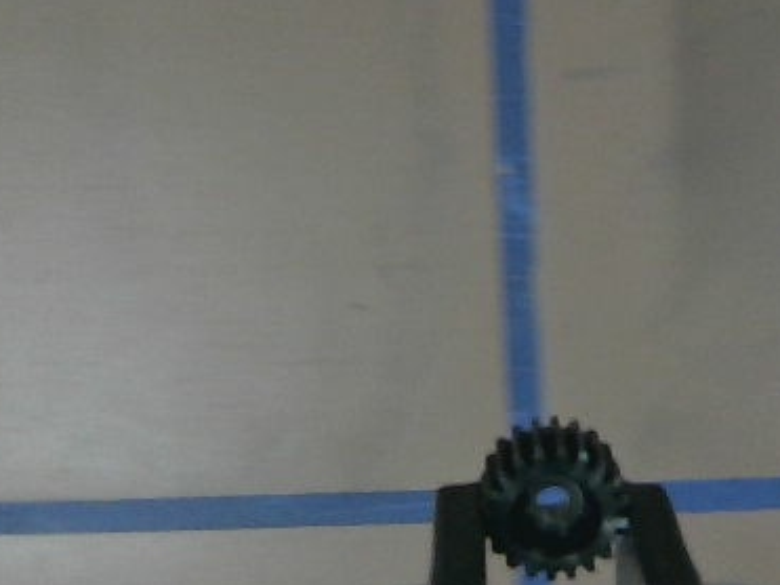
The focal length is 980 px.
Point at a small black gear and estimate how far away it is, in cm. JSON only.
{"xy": [553, 499], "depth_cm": 14.8}
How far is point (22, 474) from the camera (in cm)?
26.8
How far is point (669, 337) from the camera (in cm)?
26.6
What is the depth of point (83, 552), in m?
0.271
